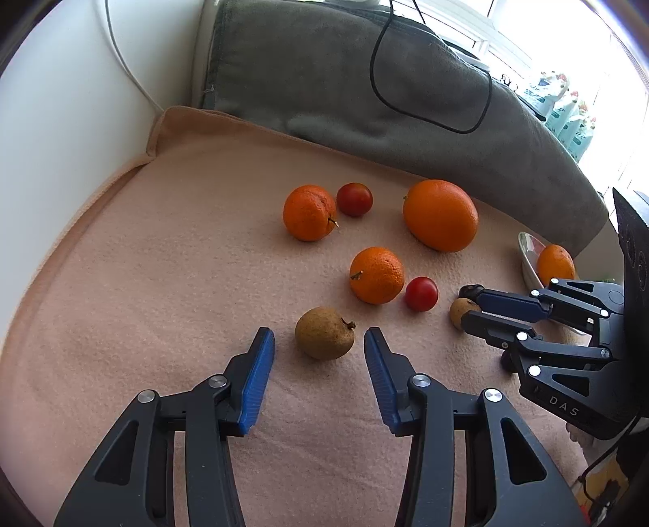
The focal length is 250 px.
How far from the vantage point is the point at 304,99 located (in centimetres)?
24.2

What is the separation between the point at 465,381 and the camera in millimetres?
134

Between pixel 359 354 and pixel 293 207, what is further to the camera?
pixel 293 207

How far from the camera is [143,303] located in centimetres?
11.4

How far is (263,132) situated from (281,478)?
11.99 inches

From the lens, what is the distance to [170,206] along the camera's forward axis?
0.166m

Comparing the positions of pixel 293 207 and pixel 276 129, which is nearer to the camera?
pixel 293 207

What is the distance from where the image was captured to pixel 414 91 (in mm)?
209

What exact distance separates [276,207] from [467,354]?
18.7cm

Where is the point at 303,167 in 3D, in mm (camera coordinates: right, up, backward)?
(-18, 109, -250)

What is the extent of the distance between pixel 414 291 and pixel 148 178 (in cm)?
24.5

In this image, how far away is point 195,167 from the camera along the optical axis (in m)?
0.206

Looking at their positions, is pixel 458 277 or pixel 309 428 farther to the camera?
pixel 458 277

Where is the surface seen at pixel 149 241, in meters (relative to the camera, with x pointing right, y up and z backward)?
(-0.116, 0.019, -0.141)

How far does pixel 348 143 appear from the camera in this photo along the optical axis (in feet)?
0.871

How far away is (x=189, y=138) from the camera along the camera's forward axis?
219 mm

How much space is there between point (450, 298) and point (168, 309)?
7.92 inches

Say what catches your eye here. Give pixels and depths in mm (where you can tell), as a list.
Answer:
- black cable (426, 119)
- grey cushion (365, 81): 210 mm
- white wall (61, 121)
- peach blanket (142, 264): 129 mm
- brown longan (324, 332): 114 mm
